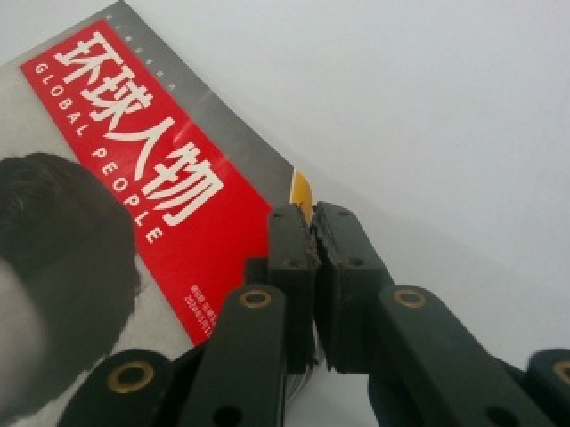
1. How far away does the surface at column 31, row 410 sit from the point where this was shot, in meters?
0.127 m
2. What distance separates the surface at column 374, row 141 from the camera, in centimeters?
16.2 cm
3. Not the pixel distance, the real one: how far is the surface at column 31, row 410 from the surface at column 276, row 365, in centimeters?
12.0 cm
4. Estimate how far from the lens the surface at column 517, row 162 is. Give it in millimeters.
153 mm
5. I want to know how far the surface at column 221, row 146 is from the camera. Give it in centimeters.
16.6 cm
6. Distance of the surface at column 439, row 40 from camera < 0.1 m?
No
